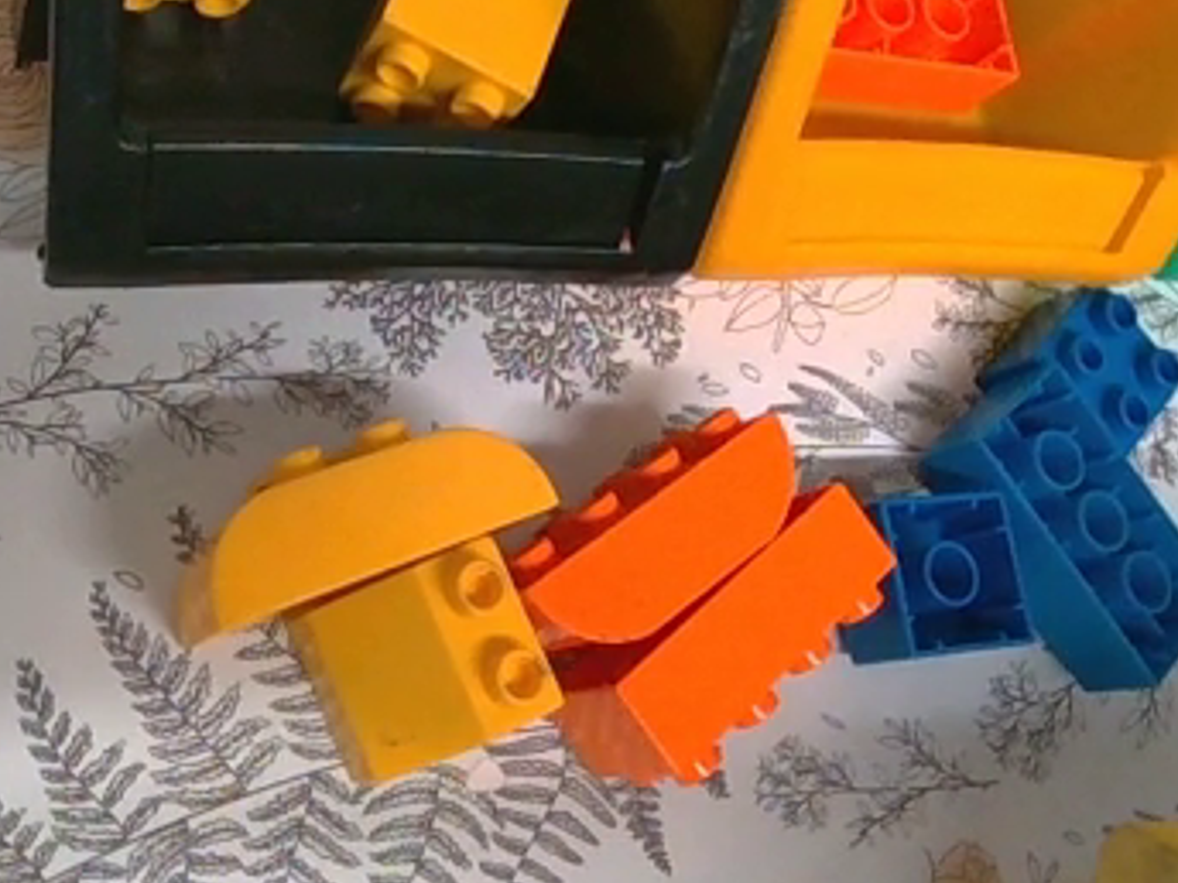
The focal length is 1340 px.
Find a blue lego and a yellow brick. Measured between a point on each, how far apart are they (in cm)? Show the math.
Blue lego: pixel (950, 590), depth ≈ 27.0 cm
Yellow brick: pixel (426, 662), depth ≈ 22.1 cm
Gap in the image plane ≈ 10.8 cm
Depth gap = 27.0 − 22.1 = 4.9 cm
Straight-line distance = √(gap in the image plane² + depth gap²) = √(10.8² + 4.9²) = 11.9 cm
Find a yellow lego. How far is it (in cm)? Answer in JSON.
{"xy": [464, 35], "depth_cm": 24.6}
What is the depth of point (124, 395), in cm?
24.2
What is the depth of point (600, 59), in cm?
26.1
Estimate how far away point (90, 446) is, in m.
0.238
